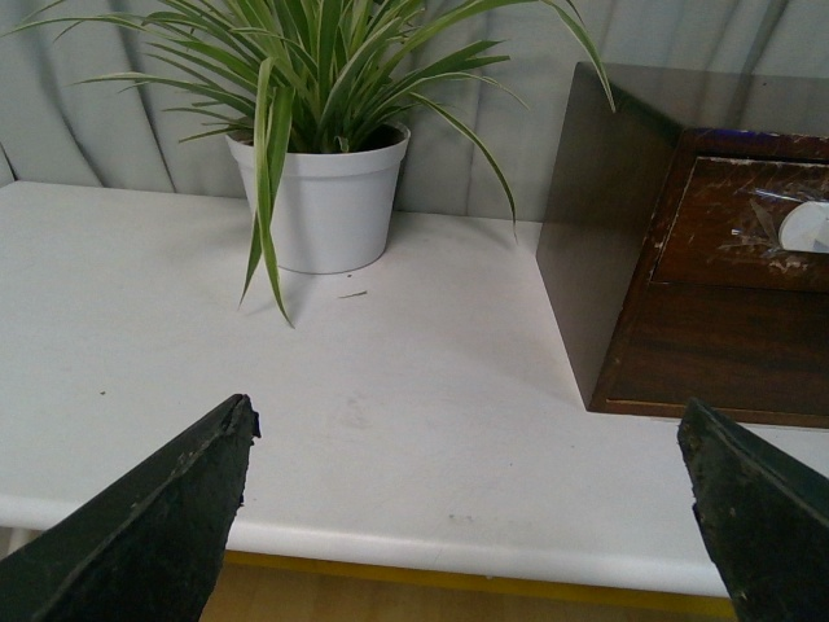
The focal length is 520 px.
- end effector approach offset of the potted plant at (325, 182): 15.9 inches
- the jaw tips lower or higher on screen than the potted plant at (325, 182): Lower
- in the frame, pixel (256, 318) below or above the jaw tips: Above
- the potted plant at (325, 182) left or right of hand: Left
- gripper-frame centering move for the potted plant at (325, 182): 3.6 inches to the left, then 2.5 inches down
